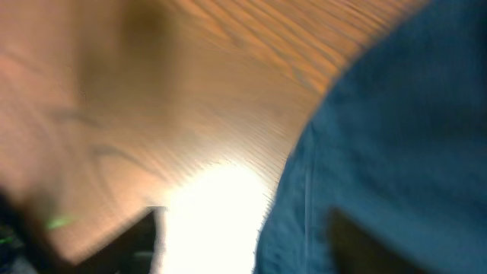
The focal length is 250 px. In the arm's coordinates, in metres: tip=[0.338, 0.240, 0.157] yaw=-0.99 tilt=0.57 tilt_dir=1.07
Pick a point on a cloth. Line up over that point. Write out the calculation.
Cloth: at (386, 163)
Where the gripper would land: (288, 181)
Offset right in the image ≈ 0.089 m
Offset up in the image ≈ 0.019 m
Image right, in the arm's axes = (cos(yaw), sin(yaw)) = (cos(-0.99), sin(-0.99)) = (0.549, -0.836)
Image up, in the arm's axes = (-sin(yaw), cos(yaw)) = (0.836, 0.549)
Move = offset right · image right + offset up · image up = 0.089 · (0.549, -0.836) + 0.019 · (0.836, 0.549) = (0.065, -0.064) m
Target = tip + move = (0.338, 0.240) + (0.065, -0.064) = (0.403, 0.176) m
Distance to move = √(0.065² + (-0.064)²) = 0.091 m
Already lined up (within 0.02 m)? 0.091 ≥ 0.02, so no
